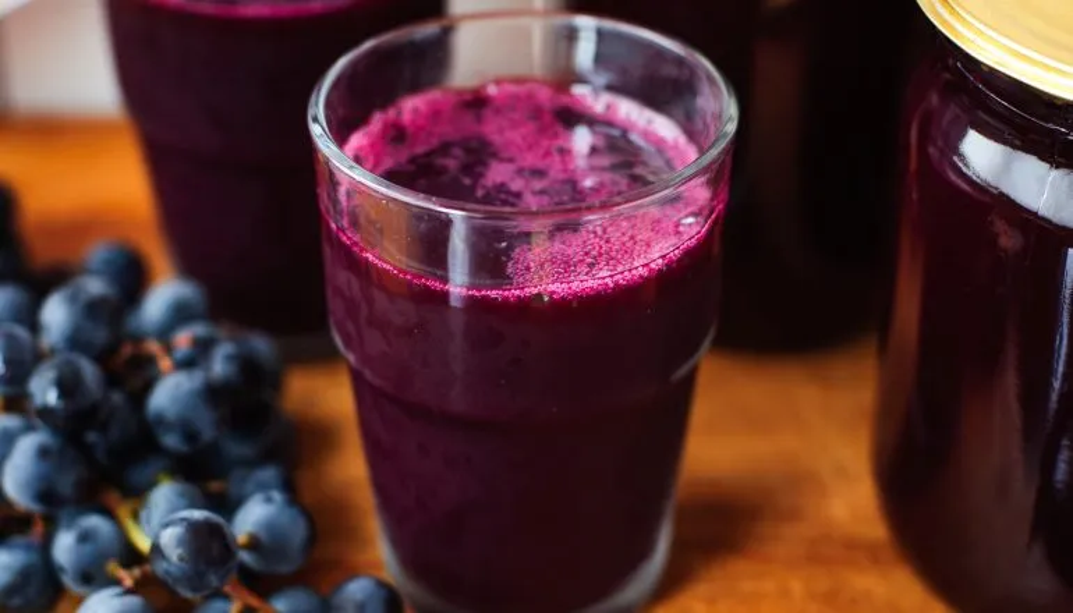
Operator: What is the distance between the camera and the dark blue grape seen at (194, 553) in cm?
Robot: 37.1 centimetres.
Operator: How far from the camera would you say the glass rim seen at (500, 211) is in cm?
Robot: 34.9 centimetres.
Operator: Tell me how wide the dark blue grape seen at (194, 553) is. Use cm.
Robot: 1.5 centimetres.
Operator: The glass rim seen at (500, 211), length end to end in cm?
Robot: 7.3 centimetres.
